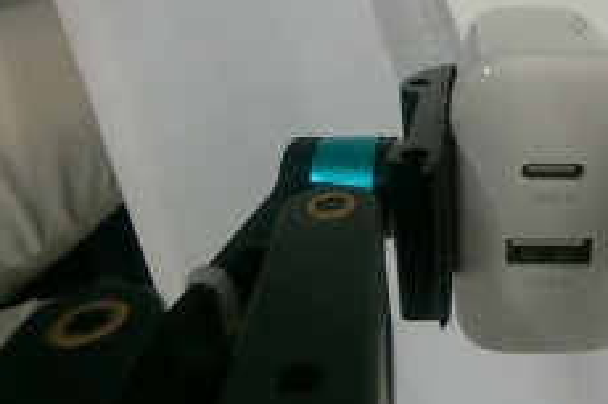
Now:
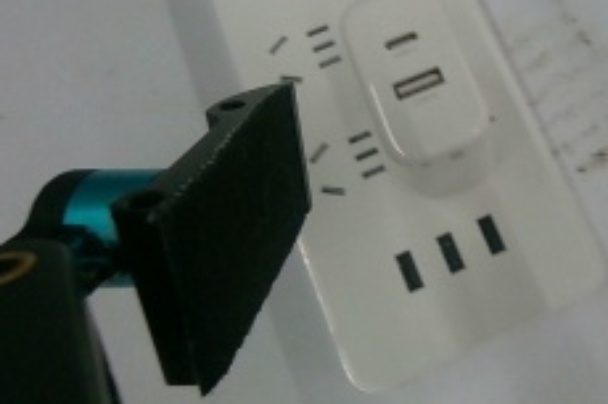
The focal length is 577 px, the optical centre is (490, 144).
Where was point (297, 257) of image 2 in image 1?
hidden
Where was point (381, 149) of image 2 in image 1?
out of view
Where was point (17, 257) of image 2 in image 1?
on the gripper
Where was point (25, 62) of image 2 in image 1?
out of view
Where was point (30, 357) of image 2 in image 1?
on the gripper
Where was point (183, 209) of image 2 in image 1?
on the gripper
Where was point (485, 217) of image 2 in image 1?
out of view
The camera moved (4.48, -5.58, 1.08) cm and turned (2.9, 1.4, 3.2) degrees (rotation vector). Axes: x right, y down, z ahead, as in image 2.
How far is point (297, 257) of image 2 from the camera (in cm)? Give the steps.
Same point in image 1: hidden, so can't triangulate
Estimated depth ~ 20.9 cm
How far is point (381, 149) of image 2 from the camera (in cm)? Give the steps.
Same point in image 1: out of view, so can't triangulate
Estimated depth ~ 19.0 cm
